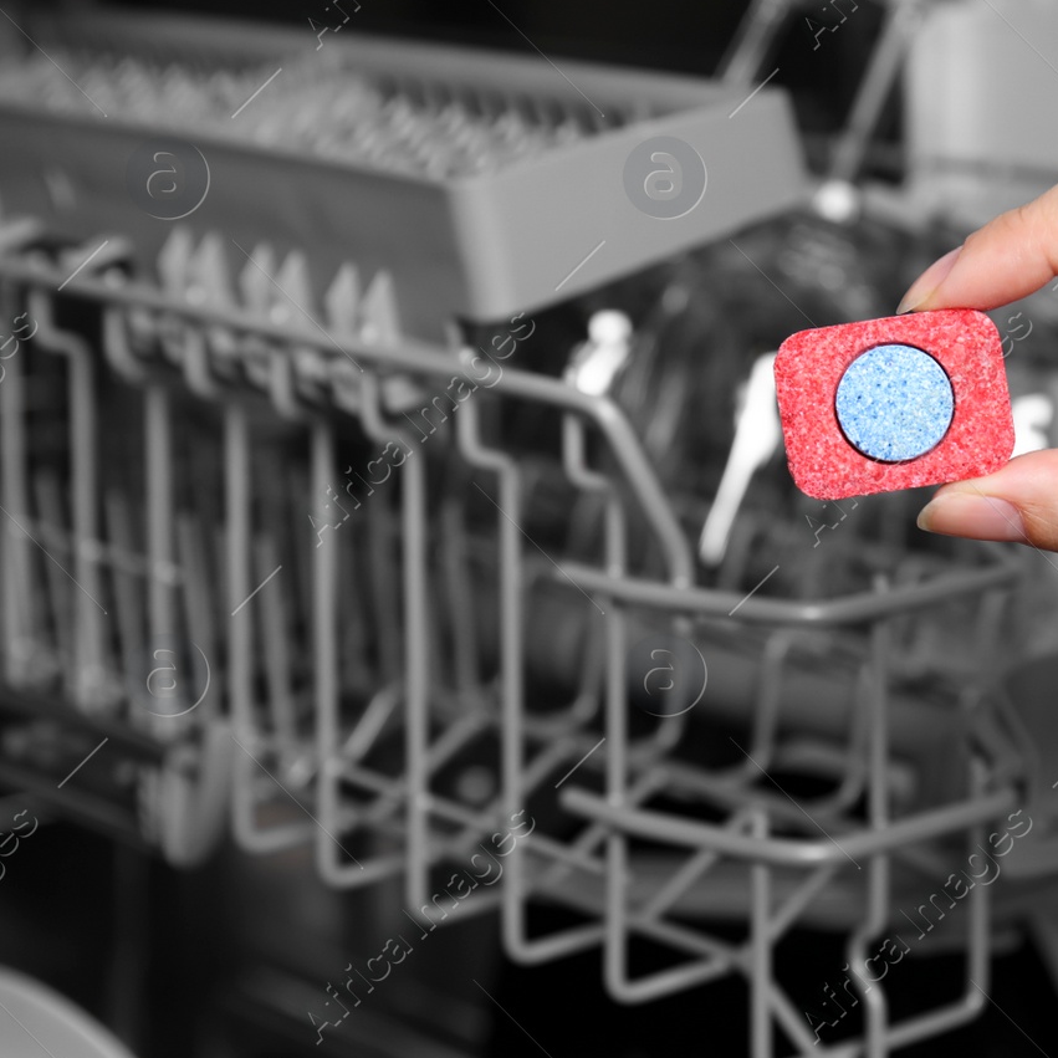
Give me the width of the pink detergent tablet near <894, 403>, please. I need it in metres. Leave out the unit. 0.035
